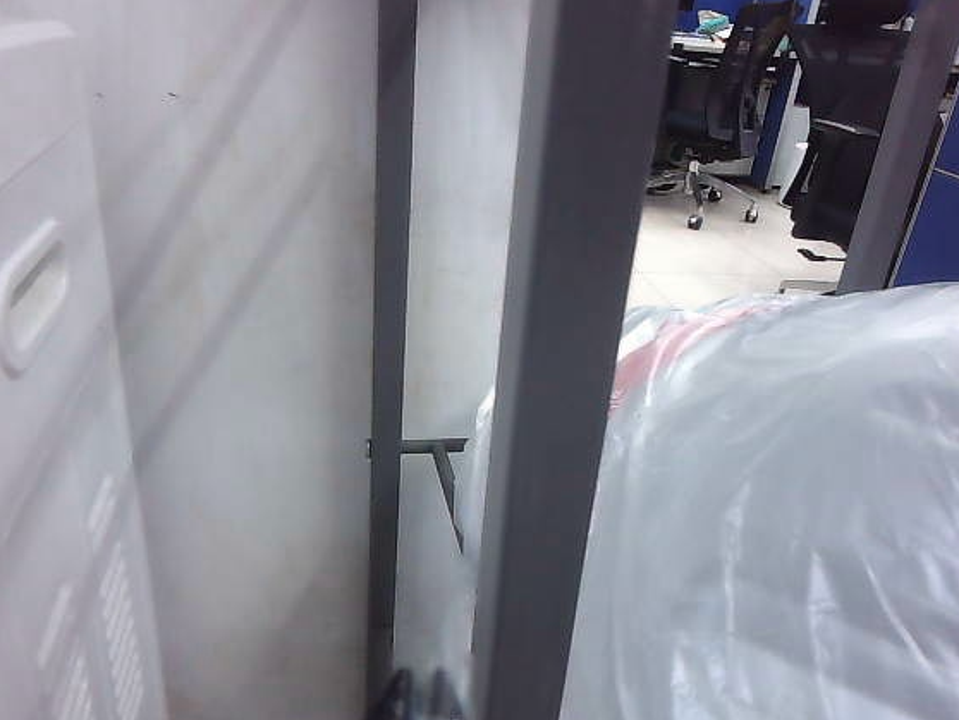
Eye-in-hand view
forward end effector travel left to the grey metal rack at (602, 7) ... 7.0 centimetres
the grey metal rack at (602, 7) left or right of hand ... right
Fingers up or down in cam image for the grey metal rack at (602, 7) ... up
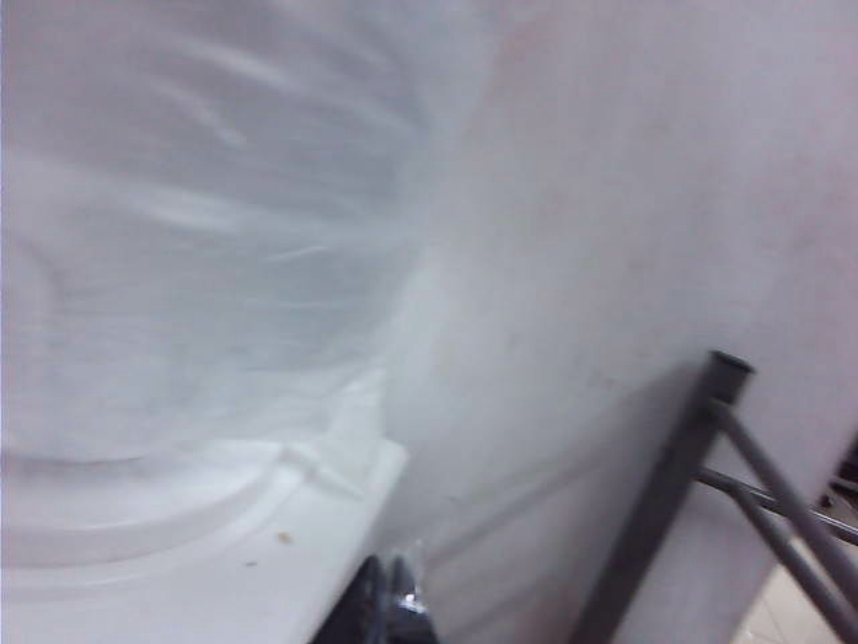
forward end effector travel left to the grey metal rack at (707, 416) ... 21.2 centimetres
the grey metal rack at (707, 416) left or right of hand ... right
